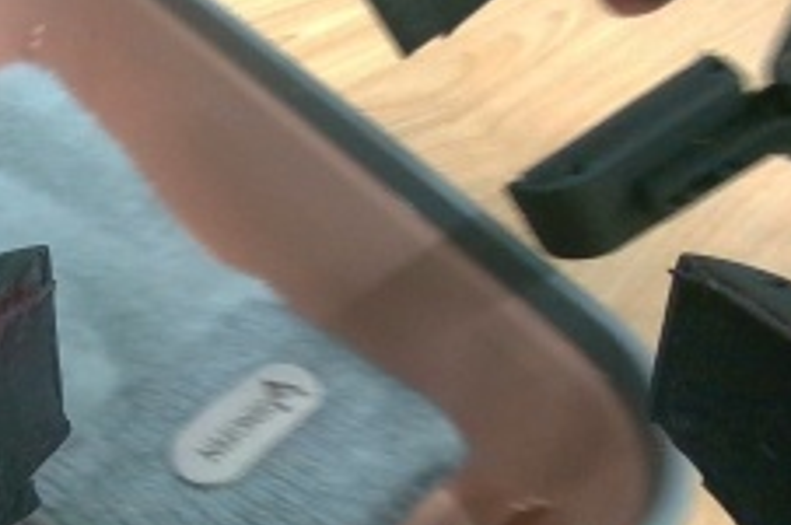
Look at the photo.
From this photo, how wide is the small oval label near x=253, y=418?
roughly 1.5 centimeters
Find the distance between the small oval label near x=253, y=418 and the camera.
roughly 15.9 centimeters
